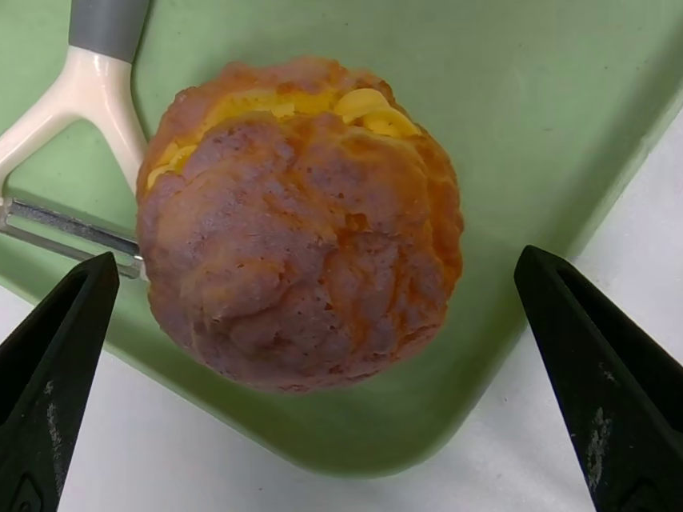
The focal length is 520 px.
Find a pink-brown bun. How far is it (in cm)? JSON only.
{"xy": [305, 224], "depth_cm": 9.3}
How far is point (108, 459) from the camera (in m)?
0.175
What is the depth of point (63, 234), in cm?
16.4
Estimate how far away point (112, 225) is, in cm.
16.1
